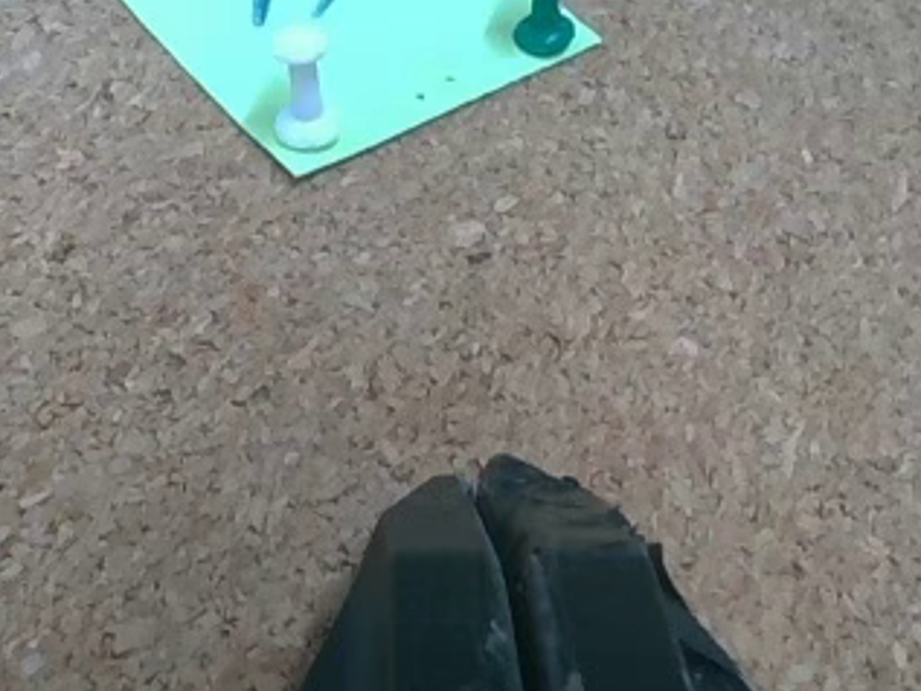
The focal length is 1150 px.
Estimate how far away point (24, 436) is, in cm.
10.6
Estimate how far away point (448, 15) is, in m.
0.15
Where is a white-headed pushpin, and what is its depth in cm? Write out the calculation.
Position in the image: (309, 123)
Edge pixels: (302, 24), (307, 149)
Size in the image = sqrt((307 - 302)**2 + (149 - 24)**2) = 125 px
Real size ~ 1.4 cm
Depth = focal length * real size / size in the image = 1150 * 1.4 / 125 = 12.9 cm
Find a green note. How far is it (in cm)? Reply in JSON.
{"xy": [425, 7], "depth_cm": 15.1}
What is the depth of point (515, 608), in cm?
7.8
